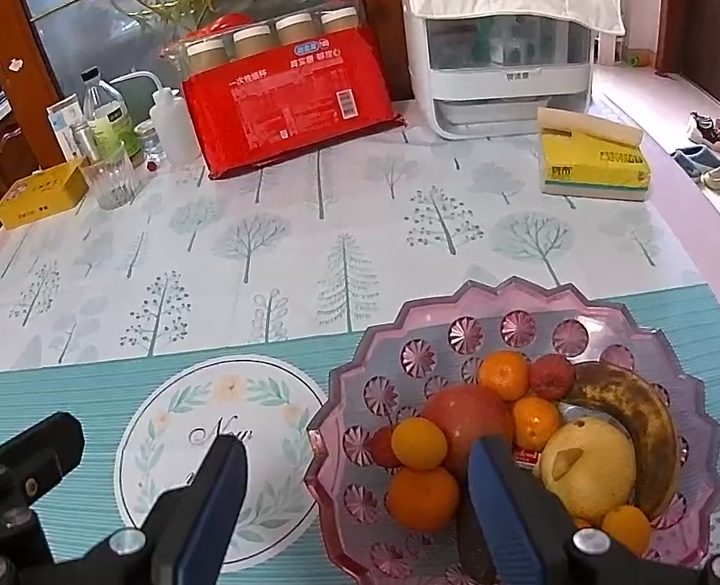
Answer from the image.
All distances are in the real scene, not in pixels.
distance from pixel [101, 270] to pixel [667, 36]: 3.42 m.
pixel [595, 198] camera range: 0.54 m.
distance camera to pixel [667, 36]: 2.44 m.
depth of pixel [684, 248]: 0.46 m.
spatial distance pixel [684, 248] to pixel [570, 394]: 0.28 m.
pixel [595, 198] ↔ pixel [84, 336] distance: 0.62 m.
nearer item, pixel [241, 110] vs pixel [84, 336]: Pixel [84, 336].
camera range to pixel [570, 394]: 0.33 m.
